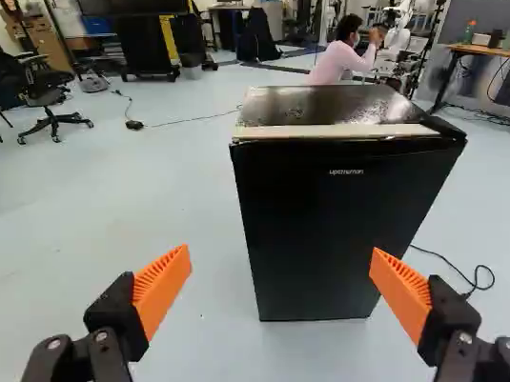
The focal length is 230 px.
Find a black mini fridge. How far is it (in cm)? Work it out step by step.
Pixel: (336, 231)
Edges: (239, 204), (434, 201)
Span in the image = √((434 − 239)² + (204 − 201)²) = 195 px
Actual span ≈ 45.7 cm
Depth = focal length × actual span / span in the image = 230 × 45.7 / 195 = 53.9 cm
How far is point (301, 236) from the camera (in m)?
0.603
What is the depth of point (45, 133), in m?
2.357
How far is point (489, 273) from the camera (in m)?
1.113
